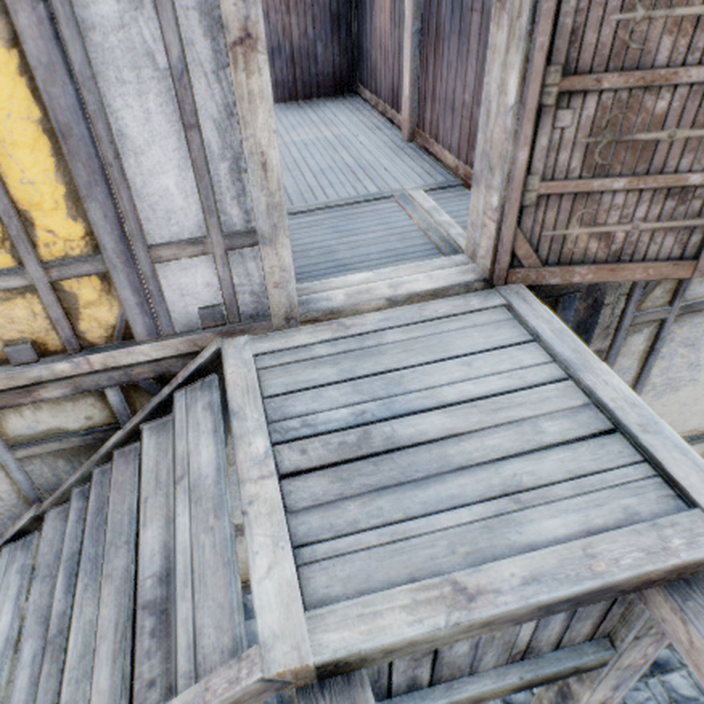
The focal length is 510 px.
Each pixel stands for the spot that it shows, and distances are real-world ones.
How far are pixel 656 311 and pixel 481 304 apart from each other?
5.50ft

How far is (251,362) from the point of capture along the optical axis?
2.76m

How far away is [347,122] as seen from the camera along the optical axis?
6340mm

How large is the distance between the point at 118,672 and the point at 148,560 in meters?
0.45

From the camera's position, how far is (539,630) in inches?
86.2

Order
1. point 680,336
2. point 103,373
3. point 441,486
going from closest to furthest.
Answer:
point 441,486 → point 103,373 → point 680,336

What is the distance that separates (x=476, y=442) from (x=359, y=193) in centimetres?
302

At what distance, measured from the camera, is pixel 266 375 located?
8.95 feet

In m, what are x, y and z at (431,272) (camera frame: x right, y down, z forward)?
(0.50, -0.51, 3.34)

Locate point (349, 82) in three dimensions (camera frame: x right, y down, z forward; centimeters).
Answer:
(-6, -387, 734)

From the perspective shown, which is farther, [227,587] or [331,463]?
[331,463]

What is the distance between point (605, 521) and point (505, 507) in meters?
0.36

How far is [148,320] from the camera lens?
2811mm

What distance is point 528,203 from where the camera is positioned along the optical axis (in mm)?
2895

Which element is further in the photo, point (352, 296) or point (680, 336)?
point (680, 336)

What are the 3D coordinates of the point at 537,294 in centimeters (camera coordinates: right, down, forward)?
(120, -38, 345)

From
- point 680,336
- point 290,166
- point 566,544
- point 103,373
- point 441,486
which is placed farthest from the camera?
point 290,166

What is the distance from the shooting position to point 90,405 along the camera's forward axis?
306 centimetres

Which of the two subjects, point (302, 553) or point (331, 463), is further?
point (331, 463)

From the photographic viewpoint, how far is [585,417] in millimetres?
2448

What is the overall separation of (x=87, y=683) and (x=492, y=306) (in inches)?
110

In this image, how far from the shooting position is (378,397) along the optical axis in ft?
8.46

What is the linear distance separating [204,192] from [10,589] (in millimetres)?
2758
